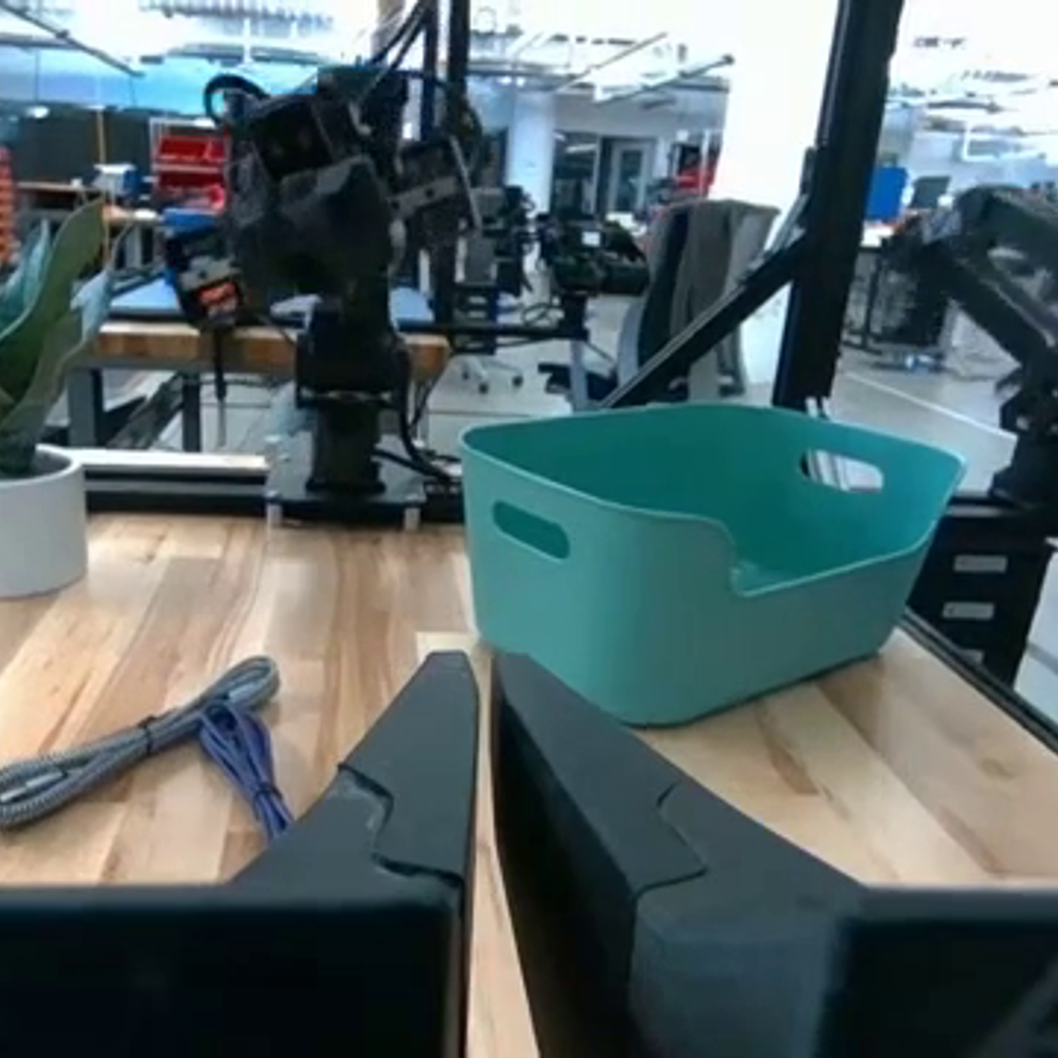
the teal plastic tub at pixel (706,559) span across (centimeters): 25
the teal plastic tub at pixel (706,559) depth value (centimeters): 44
